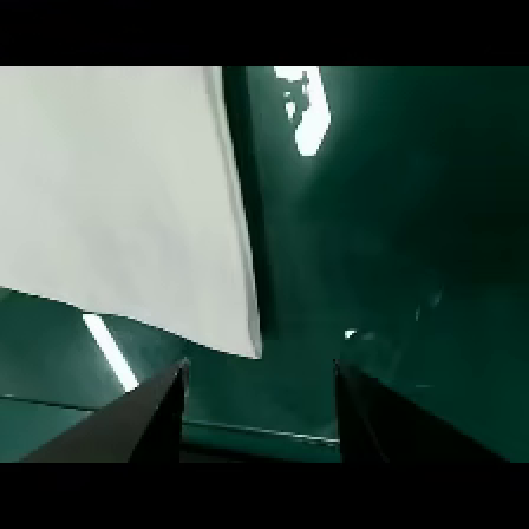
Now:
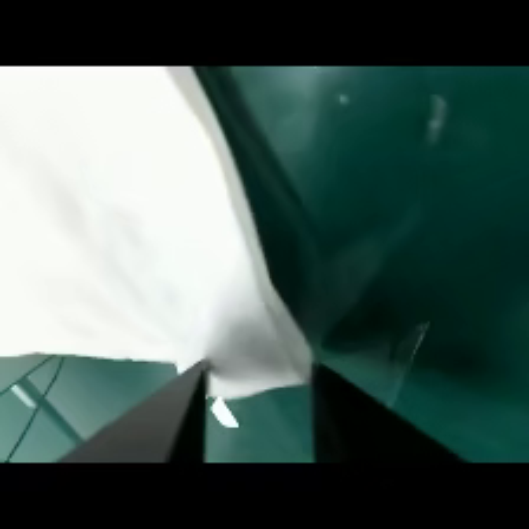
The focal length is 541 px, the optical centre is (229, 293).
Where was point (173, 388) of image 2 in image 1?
on the gripper
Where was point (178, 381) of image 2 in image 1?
on the gripper
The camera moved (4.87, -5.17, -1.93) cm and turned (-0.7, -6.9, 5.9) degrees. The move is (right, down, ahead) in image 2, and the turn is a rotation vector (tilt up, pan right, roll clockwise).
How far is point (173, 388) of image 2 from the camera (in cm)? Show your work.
Match in image 1: it moves with the camera, so can't triangulate
Depth by eye ≈ 14.2 cm
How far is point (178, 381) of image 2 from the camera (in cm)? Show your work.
Match in image 1: it moves with the camera, so can't triangulate
Depth by eye ≈ 14.8 cm
